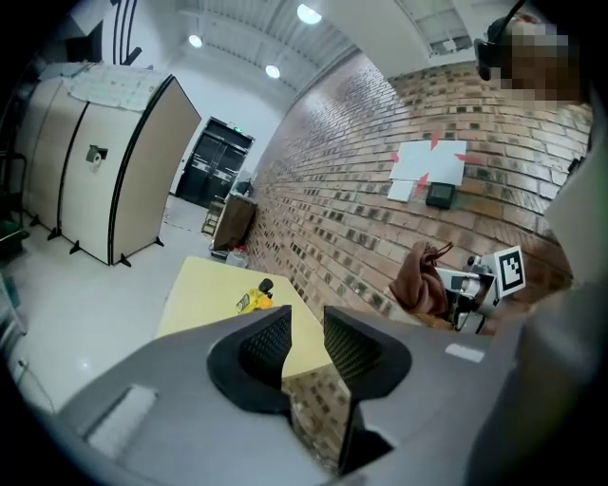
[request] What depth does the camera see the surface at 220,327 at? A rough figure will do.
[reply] about 0.07 m
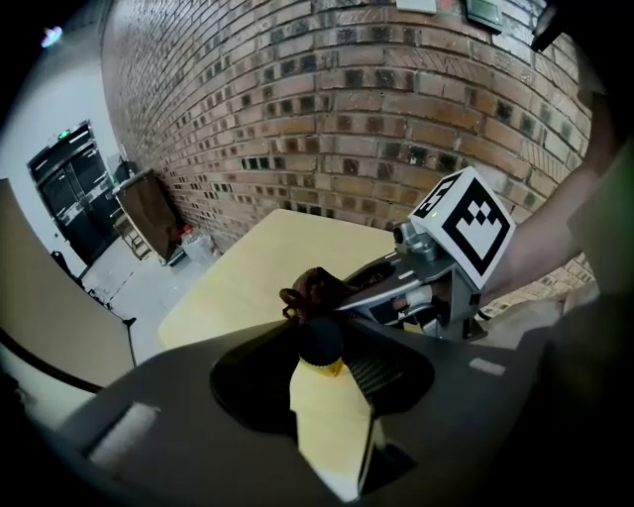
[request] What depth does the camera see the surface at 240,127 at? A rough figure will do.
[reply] about 0.43 m
